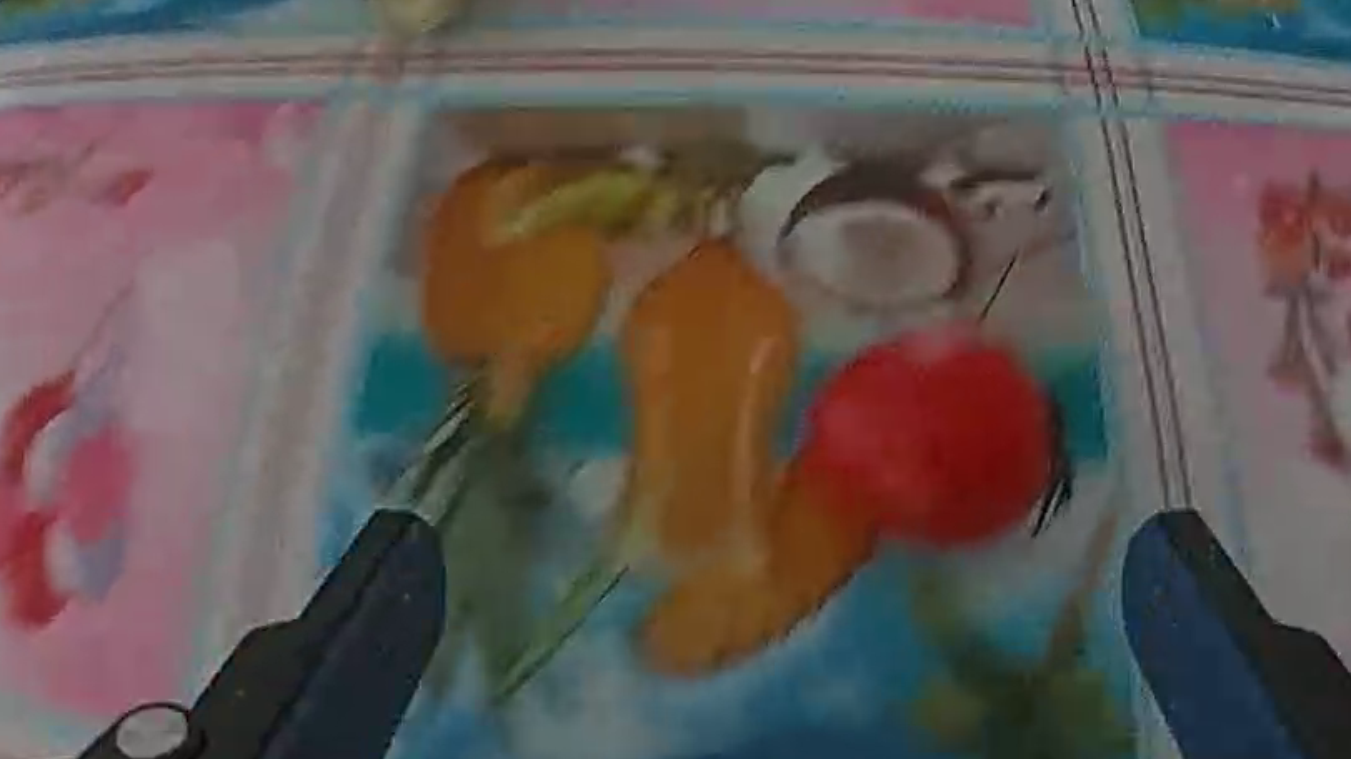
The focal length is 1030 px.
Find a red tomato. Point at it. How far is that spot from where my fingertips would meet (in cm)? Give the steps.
Where the fingertips would meet: pixel (779, 513), depth ≈ 13.1 cm
Red tomato: pixel (928, 435), depth ≈ 13.1 cm
Ahead = object depth - fingertip depth = 13.1 - 13.1 = 0.0 cm
Right of the fingertips ≈ 1.9 cm
Down from the fingertips ≈ -1.0 cm
Straight-line distance = √(ahead² + right² + down²) = √(0.0² + 1.9² + (-1.0)²) = 2.1 cm
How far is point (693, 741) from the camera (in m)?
0.13
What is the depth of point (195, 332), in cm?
15.8
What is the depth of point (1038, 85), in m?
0.19
